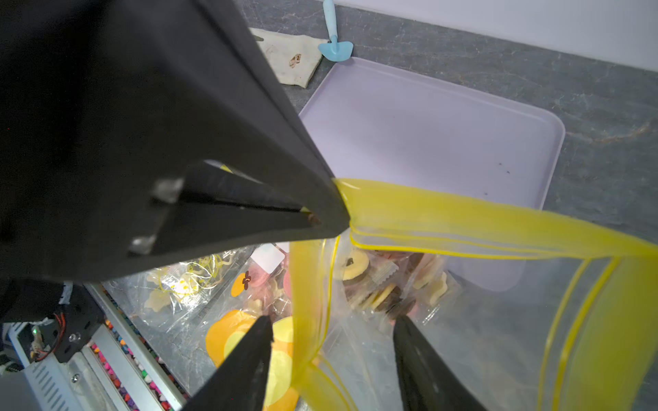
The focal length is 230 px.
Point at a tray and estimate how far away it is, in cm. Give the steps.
Position in the image: (427, 142)
Opposite edges: (305, 106), (552, 171)
Apparent span = √((552 − 305)² + (171 − 106)²) = 255 px
Actual span ≈ 39.1 cm
Distance = focal length × actual span ÷ apparent span = 230 × 39.1 ÷ 255 = 35.3 cm
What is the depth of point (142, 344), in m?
0.333
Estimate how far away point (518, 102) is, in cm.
35.9
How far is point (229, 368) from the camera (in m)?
0.065
